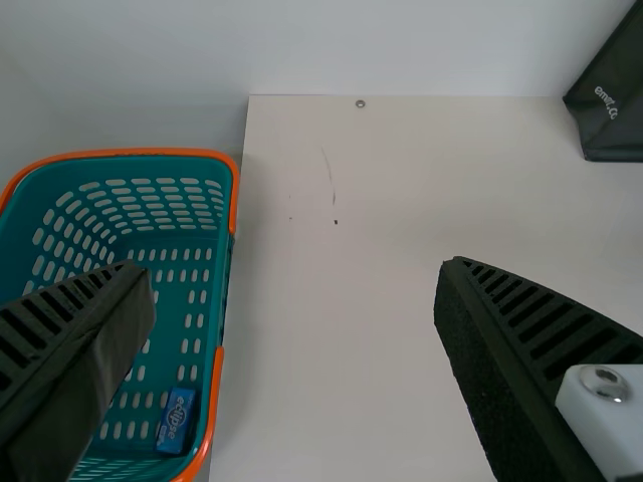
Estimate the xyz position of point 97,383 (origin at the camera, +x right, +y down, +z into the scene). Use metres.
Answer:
(-0.048, 0.032, 0.084)

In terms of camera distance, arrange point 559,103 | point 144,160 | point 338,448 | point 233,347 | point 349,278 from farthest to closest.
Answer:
1. point 559,103
2. point 144,160
3. point 349,278
4. point 233,347
5. point 338,448

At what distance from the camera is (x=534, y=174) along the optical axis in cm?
53.5

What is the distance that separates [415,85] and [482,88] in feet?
0.342

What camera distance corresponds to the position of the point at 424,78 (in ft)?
1.903

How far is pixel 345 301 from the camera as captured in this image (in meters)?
0.453

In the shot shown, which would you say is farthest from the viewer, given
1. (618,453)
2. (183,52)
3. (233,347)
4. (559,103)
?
(559,103)

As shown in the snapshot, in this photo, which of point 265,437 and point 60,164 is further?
point 60,164

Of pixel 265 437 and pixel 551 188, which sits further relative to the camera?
pixel 551 188

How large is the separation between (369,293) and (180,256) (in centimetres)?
33.6

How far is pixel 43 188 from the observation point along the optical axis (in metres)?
0.482

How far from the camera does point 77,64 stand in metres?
0.555

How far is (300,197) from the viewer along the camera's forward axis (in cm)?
52.0

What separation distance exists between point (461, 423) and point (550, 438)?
38.2 cm

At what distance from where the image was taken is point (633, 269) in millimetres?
470

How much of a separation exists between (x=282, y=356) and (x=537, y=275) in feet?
1.035

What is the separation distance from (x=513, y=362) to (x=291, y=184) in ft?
1.537

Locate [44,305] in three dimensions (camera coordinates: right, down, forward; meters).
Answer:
(-0.062, 0.016, 0.087)

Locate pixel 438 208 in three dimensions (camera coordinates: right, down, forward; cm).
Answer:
(15.2, -3.5, 51.1)

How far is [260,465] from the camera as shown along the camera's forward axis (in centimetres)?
37.7

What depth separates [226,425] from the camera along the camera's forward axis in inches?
15.51

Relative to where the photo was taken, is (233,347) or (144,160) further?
(144,160)

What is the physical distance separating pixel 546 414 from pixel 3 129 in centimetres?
78.8
